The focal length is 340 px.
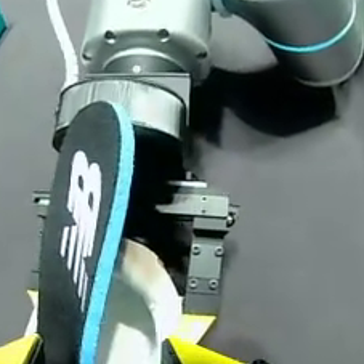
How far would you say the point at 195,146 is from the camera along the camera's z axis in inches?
12.88

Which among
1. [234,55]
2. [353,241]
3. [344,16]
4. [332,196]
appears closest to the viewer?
[344,16]

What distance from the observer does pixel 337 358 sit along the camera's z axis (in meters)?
0.215

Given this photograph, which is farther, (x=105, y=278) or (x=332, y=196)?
(x=332, y=196)

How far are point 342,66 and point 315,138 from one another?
0.083 m

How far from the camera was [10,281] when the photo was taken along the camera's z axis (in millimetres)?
252

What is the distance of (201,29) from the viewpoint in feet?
0.723

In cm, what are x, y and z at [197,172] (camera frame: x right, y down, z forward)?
(1.5, -0.9, 31.1)

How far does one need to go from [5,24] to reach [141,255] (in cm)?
55.3

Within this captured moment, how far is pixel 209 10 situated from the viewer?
238 mm

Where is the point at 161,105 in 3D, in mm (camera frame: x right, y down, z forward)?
(-10, -38, 167)

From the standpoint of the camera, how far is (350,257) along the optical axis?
26.1 centimetres

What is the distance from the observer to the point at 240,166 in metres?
0.314

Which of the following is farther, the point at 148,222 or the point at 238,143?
the point at 238,143

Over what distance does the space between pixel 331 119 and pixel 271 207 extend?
0.141m

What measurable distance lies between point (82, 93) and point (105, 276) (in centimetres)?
10.6

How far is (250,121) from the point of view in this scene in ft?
1.134
